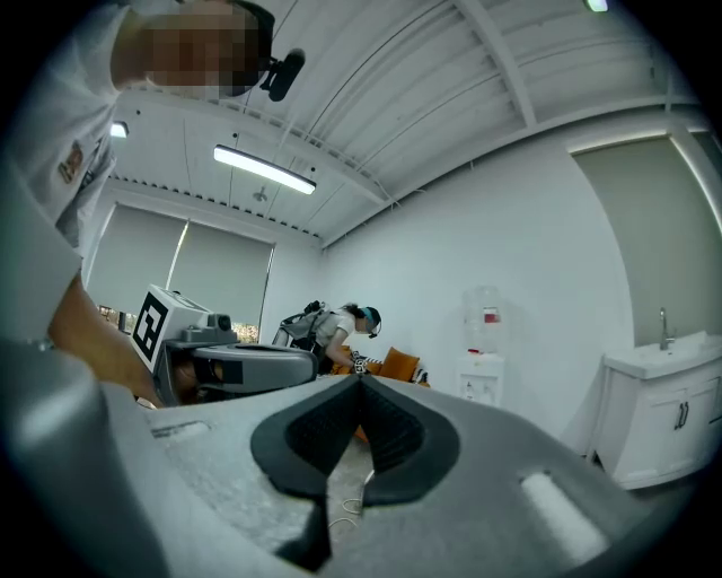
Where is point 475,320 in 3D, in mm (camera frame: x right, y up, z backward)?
(765, -211, -1034)

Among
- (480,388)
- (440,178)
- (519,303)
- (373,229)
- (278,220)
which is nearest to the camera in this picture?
(480,388)

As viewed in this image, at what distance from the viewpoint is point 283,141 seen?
4.282 ft

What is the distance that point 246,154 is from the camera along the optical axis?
47.66 inches

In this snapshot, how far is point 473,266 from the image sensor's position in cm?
135.1

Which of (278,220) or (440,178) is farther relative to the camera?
(278,220)

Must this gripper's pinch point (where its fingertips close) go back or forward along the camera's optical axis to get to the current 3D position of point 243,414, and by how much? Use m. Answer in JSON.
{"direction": "back", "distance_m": 0.061}

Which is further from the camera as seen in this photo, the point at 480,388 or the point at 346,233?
the point at 346,233

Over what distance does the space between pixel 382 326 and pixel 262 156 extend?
2606mm

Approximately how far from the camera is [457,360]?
1019 mm

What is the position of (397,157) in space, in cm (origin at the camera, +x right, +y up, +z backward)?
(39.7, 154.0, -167.8)

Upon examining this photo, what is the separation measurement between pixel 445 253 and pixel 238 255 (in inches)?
132.02

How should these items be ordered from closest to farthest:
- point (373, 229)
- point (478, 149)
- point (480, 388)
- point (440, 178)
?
point (480, 388) < point (478, 149) < point (440, 178) < point (373, 229)

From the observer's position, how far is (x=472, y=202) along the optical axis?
4.671ft

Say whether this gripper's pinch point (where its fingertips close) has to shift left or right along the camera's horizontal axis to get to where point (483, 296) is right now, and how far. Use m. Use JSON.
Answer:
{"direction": "right", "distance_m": 0.831}

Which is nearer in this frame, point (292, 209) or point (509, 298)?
point (509, 298)

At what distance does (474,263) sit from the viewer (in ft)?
4.413

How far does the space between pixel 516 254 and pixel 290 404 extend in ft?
5.387

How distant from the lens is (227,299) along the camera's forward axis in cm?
254.5

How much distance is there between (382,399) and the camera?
3.09 inches

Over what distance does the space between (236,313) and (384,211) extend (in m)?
3.062

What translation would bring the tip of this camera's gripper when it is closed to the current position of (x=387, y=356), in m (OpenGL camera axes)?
(0.265, -0.672, -1.653)

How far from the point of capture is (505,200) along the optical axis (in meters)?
1.163

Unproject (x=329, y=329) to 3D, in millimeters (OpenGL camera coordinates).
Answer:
(-270, -320, -1328)

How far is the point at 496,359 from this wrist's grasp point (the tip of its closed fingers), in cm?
117.6

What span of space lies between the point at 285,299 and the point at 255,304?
581 mm

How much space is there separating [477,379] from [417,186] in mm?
2071
